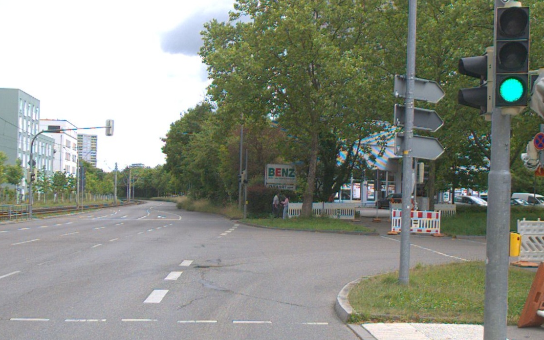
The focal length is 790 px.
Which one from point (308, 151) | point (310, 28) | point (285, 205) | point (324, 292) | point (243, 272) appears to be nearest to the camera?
point (324, 292)

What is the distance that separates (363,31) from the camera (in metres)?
46.8

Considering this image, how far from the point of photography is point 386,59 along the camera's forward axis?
49362 mm

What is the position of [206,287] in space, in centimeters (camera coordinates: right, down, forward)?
(-111, 190, 1331)

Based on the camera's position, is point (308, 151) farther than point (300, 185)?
No

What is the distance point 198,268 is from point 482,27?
78.7 feet

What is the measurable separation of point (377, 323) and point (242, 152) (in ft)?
155

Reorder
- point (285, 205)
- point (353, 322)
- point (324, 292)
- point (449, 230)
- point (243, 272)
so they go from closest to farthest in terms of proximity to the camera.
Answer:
point (353, 322)
point (324, 292)
point (243, 272)
point (449, 230)
point (285, 205)

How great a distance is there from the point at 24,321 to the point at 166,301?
239cm

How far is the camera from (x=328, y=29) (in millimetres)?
44757

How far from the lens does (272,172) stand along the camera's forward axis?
178ft

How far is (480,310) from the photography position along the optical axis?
1031cm

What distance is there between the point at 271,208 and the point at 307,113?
712 cm

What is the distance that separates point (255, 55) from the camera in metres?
42.9

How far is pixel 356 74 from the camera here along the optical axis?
38913 mm

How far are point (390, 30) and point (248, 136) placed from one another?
1192 centimetres

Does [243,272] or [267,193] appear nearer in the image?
[243,272]

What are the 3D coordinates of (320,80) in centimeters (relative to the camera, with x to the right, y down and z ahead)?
(254, -442, 4123)

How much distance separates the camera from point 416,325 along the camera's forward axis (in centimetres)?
964

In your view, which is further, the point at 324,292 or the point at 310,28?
the point at 310,28

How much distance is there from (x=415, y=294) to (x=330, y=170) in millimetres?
41592

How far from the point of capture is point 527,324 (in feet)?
31.9

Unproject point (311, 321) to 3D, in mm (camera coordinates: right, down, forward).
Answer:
(492, 1822, 9927)
